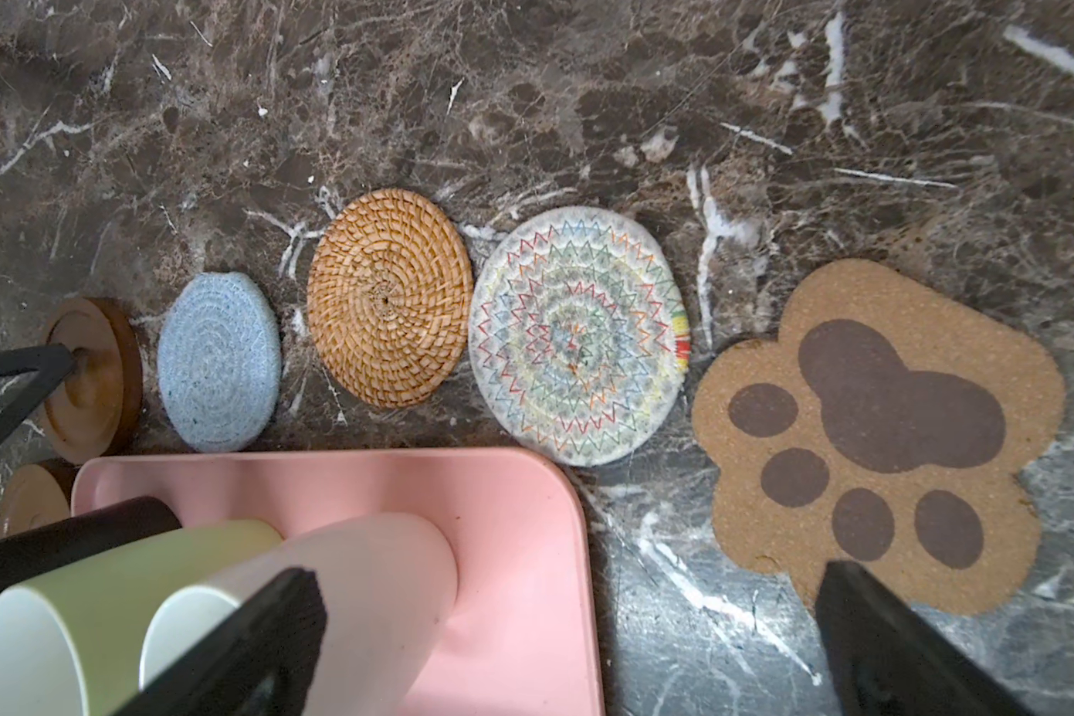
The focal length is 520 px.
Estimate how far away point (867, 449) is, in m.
0.191
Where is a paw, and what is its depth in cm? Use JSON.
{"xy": [875, 430], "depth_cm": 19.0}
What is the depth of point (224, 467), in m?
0.319
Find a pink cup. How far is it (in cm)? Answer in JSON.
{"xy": [375, 576], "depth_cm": 21.1}
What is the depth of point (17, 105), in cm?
41.3
